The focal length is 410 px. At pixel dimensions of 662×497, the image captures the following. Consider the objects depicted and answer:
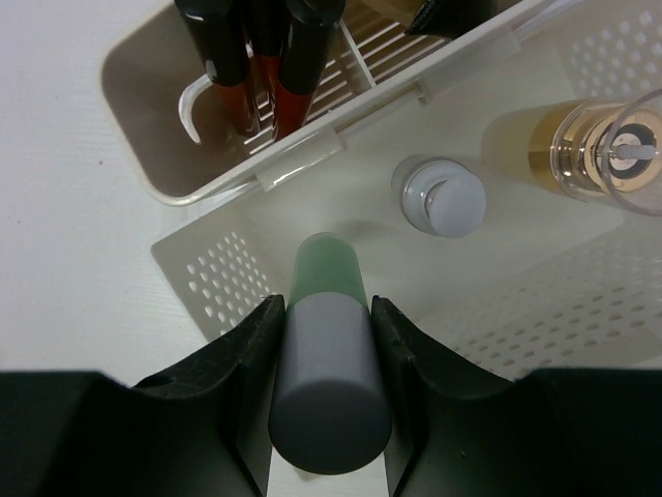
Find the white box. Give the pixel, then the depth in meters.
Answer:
(311, 155), 0.129 meters

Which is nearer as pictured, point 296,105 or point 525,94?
point 296,105

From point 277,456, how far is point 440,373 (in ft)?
0.822

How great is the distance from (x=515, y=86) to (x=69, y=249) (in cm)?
28.0

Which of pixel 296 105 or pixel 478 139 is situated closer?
pixel 296 105

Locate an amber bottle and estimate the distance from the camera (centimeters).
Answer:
(590, 140), 12.6 centimeters

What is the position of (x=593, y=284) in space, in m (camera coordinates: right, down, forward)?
(0.126, 0.018, 0.191)

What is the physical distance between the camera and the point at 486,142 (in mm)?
220

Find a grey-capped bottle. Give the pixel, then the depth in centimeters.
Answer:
(440, 198), 12.5 centimeters

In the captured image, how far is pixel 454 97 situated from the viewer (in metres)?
0.215

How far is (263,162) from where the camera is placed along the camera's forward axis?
0.103m

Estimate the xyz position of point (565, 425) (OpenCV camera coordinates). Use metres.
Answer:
(0.019, 0.014, 0.032)

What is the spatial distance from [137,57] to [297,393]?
0.309 ft

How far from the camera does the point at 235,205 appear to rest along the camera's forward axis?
9.39 inches

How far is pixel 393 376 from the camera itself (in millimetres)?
95

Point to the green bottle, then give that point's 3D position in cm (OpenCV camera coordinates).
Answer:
(329, 353), at (0.1, 2.7, 10.3)

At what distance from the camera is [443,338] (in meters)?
0.219

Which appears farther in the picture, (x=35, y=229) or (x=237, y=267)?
(x=35, y=229)

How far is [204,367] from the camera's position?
3.21 inches

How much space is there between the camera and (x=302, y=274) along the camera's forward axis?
16.0 centimetres

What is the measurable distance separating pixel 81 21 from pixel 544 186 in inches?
9.88
